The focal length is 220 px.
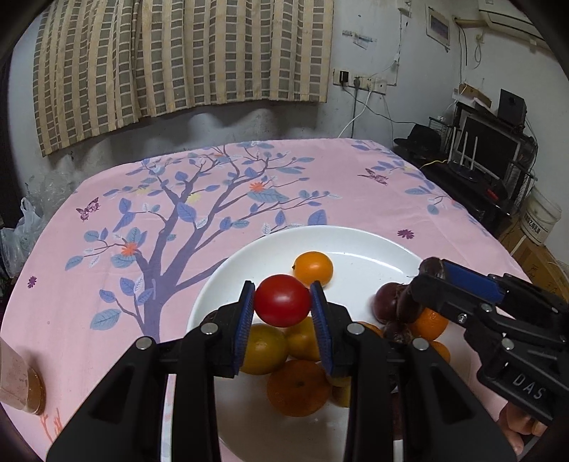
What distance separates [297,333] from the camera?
0.148 metres

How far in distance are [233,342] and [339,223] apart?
0.875 feet

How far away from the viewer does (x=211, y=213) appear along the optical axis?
0.320 m

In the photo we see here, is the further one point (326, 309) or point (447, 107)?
point (447, 107)

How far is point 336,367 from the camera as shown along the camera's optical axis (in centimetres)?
6.5

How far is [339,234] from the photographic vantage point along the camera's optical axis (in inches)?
9.85

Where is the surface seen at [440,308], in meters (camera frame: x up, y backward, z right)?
(-0.040, -0.089, 0.085)

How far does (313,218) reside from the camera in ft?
1.051

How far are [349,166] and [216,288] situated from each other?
0.416 m

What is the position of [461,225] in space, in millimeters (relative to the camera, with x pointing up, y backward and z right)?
(16, -308, 337)

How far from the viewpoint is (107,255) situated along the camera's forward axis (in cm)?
23.9

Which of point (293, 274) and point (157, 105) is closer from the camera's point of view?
point (293, 274)

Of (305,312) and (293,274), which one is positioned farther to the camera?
(293,274)

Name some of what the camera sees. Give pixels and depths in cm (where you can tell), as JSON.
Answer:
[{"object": "yellow fruit", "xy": [265, 349], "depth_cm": 12.6}, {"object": "jar", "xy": [21, 383]}, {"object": "large orange", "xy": [298, 387], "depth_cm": 11.5}, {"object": "white plate", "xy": [359, 242], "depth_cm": 24.7}, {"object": "red tomato", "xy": [282, 300], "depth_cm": 10.8}]

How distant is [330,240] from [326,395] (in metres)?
0.170

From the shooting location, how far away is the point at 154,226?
0.291 metres

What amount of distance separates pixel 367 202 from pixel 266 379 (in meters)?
0.321

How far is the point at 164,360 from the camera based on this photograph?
0.210 feet
